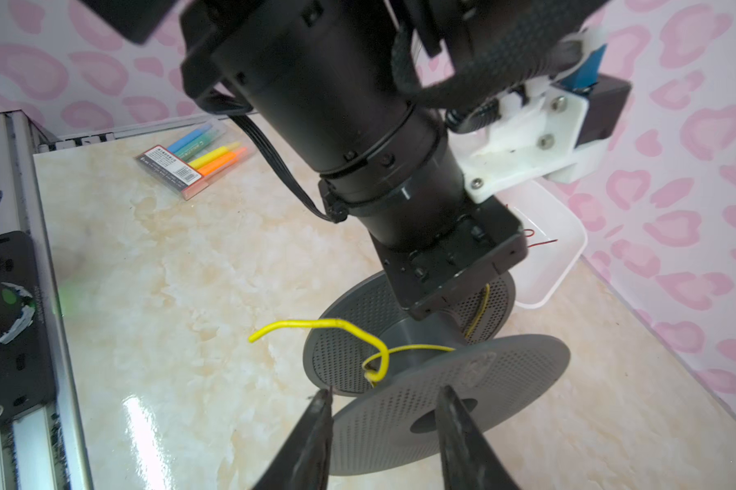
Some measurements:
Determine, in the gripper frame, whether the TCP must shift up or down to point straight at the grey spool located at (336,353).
Down.
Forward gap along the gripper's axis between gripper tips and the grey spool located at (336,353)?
3.9 inches.
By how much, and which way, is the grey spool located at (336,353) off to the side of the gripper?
Left by 1.4 inches.
